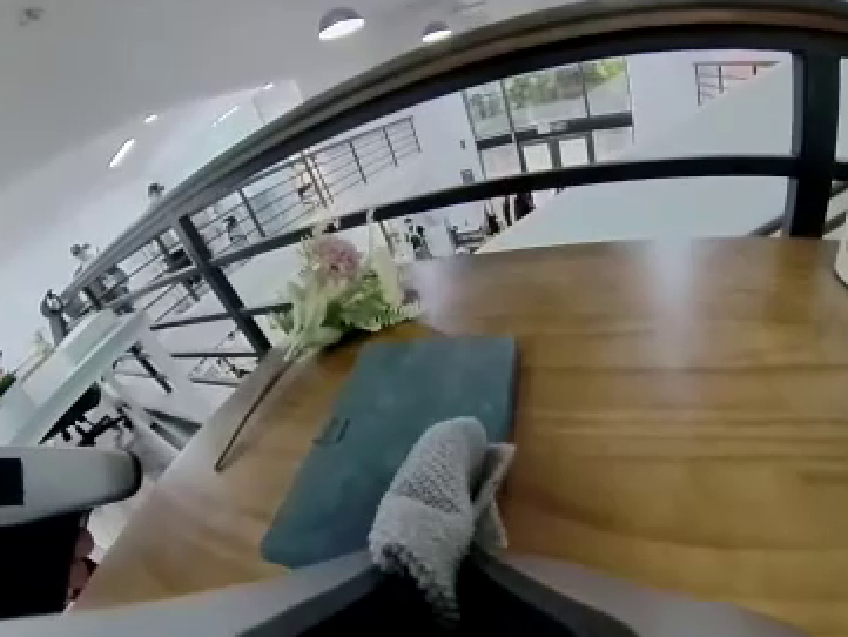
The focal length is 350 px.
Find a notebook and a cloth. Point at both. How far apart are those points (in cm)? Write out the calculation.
Notebook: pixel (400, 433), depth ≈ 24.0 cm
Cloth: pixel (440, 494), depth ≈ 10.3 cm
Gap across the image ≈ 2.7 cm
Depth gap = 24.0 - 10.3 = 13.7 cm
Total distance = √(gap across the image² + depth gap²) = √(2.7² + 13.7²) = 14.0 cm
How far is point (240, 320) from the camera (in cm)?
104.4
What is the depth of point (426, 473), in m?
0.11
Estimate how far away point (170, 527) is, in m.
0.26
